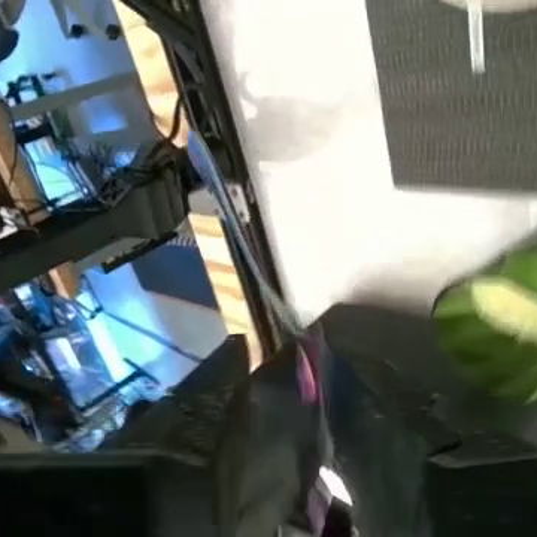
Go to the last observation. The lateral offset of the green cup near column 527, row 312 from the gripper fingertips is 16.4 centimeters right.
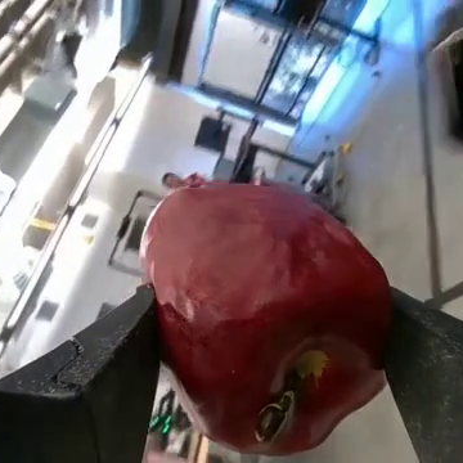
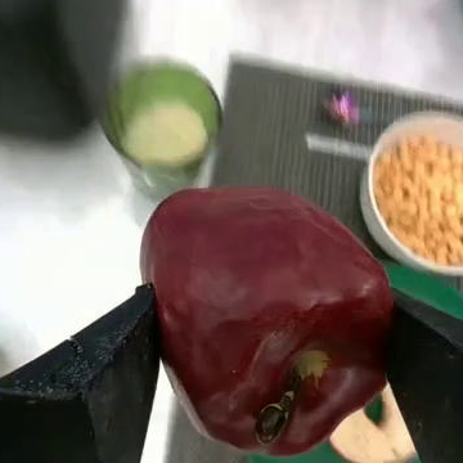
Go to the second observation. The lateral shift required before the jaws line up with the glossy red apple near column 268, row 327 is 0.3 centimeters left.
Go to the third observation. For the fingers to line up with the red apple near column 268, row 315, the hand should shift 0.3 centimeters left.
